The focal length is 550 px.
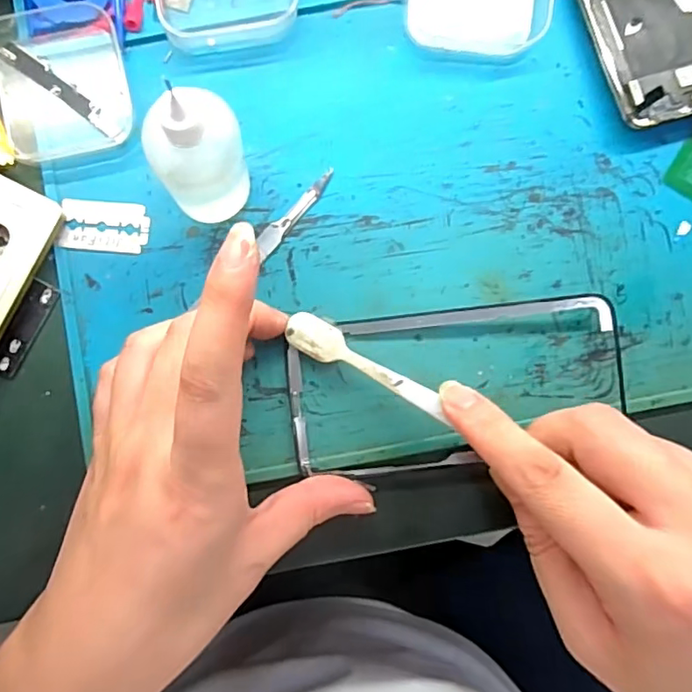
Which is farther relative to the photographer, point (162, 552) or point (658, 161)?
point (658, 161)

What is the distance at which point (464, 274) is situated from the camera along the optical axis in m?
0.26

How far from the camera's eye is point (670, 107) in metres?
0.26

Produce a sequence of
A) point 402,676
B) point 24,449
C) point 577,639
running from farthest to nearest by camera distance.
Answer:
point 402,676
point 24,449
point 577,639

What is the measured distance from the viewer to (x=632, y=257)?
269mm

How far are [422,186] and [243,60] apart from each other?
10.1 cm

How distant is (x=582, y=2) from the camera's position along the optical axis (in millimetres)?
261

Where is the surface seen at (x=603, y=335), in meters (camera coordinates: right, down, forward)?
(0.111, -0.006, 0.265)

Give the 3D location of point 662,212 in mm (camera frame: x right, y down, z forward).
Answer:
(139, -61, 270)

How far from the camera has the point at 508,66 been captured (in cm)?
26.4

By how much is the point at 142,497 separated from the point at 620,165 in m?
0.25

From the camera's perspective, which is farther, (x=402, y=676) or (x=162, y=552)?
(x=402, y=676)

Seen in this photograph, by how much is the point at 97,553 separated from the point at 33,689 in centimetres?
5.0

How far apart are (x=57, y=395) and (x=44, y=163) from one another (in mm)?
106

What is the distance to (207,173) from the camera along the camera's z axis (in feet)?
0.64

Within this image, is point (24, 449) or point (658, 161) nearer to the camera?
point (24, 449)

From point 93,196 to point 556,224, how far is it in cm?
21.2

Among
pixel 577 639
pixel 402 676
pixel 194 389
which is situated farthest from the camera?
pixel 402 676

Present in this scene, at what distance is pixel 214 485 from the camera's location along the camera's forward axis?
0.18m

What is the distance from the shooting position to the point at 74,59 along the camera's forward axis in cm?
23.3

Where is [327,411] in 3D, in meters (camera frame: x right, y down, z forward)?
(-0.010, 0.028, 0.250)

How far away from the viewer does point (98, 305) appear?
0.24 metres

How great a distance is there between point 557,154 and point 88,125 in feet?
0.70
